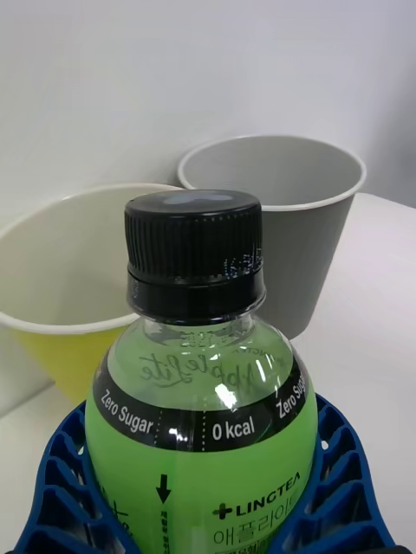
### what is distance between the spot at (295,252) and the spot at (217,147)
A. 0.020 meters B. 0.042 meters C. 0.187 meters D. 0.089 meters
C

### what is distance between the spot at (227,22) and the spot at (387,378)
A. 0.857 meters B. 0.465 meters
B

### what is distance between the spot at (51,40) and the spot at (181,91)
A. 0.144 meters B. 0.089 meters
A

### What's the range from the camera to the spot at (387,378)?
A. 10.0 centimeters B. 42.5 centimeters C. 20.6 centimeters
B

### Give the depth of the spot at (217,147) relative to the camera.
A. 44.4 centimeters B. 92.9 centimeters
A

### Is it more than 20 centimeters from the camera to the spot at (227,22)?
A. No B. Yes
B

